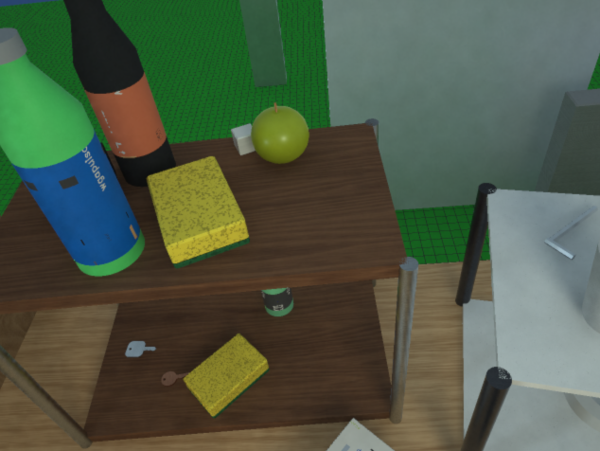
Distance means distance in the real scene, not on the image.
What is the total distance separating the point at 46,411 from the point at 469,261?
0.573 metres

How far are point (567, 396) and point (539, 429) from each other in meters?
0.060

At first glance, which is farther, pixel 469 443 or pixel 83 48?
pixel 469 443

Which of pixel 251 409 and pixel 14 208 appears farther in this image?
pixel 251 409

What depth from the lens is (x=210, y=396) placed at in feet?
2.092

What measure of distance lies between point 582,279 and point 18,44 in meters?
0.531

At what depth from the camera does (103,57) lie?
439 millimetres

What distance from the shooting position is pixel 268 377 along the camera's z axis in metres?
0.680

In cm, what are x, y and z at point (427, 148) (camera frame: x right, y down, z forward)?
(48.4, -29.3, 184.4)

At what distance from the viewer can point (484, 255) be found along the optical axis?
1850 millimetres

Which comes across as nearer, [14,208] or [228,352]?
[14,208]

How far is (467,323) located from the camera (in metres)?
0.721

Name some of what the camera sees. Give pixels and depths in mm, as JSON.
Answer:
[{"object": "sponge", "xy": [226, 375], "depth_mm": 657}, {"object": "key", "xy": [171, 378], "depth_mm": 690}]

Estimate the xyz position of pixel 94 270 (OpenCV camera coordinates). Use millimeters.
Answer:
(-188, 41, 444)

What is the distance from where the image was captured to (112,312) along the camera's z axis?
813 mm

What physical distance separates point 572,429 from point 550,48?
1.357 meters

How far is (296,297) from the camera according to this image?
77.5 cm

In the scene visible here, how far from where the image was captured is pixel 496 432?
606 mm
